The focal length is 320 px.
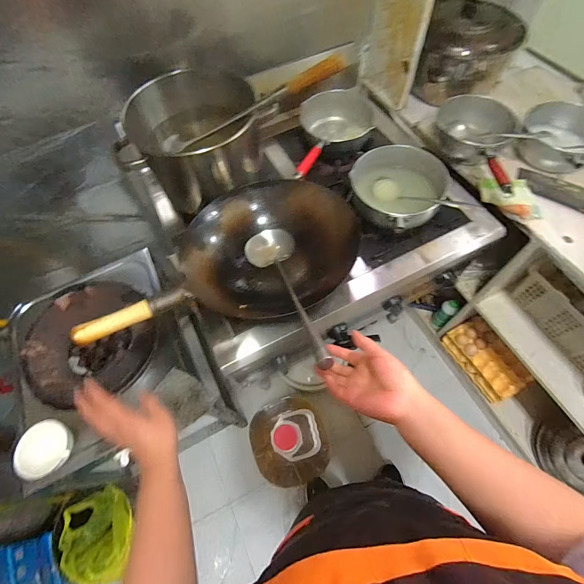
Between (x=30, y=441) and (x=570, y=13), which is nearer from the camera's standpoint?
(x=30, y=441)

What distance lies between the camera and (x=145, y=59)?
82.4 centimetres

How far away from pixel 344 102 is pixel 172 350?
2.632 ft

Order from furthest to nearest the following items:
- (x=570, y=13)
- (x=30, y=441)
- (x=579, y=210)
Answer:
(x=570, y=13) → (x=579, y=210) → (x=30, y=441)

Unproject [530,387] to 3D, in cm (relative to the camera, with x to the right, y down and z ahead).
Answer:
(80.8, 32.5, 107.7)

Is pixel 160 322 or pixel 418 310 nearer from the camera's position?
pixel 160 322

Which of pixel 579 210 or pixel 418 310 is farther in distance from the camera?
pixel 418 310

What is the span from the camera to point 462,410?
1255 millimetres

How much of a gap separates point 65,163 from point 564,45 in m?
1.691

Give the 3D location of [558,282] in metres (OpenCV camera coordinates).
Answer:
(0.722, -0.025, 0.862)

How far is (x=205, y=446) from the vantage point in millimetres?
1175

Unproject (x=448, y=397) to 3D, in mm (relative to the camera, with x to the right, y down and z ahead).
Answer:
(632, 429, 1288)

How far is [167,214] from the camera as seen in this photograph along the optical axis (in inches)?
31.69

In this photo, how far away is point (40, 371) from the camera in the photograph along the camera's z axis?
75.3 centimetres

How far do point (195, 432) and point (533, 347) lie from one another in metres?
1.039

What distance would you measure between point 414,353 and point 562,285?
1.985 feet

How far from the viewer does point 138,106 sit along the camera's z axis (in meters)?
0.688

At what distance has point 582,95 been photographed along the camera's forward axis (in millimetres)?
923

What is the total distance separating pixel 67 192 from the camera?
920 millimetres

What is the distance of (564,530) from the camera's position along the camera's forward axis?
0.936 ft

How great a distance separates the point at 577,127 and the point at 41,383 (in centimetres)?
141.7

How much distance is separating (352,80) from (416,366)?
3.573 ft

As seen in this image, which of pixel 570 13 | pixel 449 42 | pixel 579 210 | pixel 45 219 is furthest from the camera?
pixel 570 13
